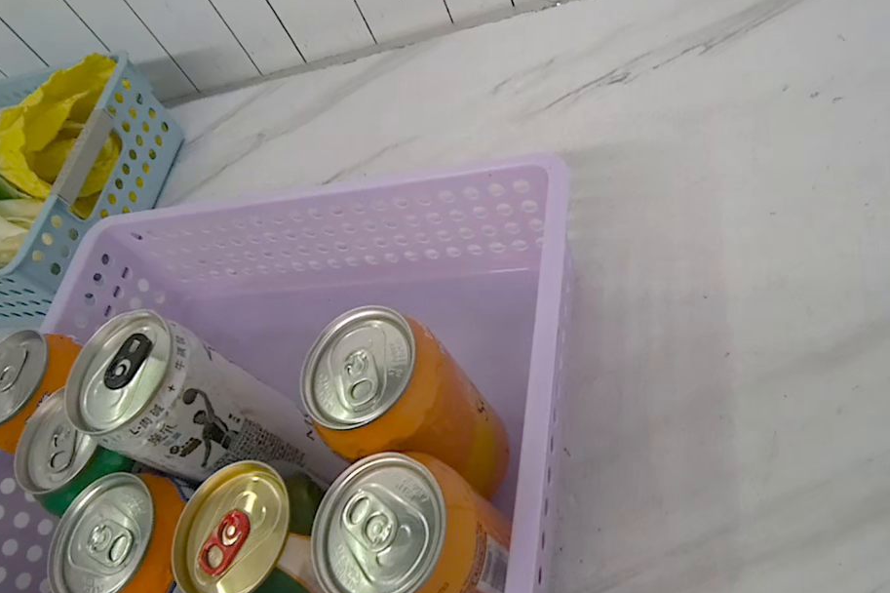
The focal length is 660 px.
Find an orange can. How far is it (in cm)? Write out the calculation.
Pixel: (409, 537)
Edge pixels: (312, 543), (506, 567)
Apparent span = √((506 − 312)² + (567 − 543)²) = 195 px
Actual span ≈ 7.4 cm
Distance = focal length × actual span ÷ apparent span = 660 × 7.4 ÷ 195 = 25.0 cm
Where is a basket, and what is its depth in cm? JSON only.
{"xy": [448, 245], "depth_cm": 40.8}
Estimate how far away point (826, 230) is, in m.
0.359
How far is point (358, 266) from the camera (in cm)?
44.3
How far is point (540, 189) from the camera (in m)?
0.353
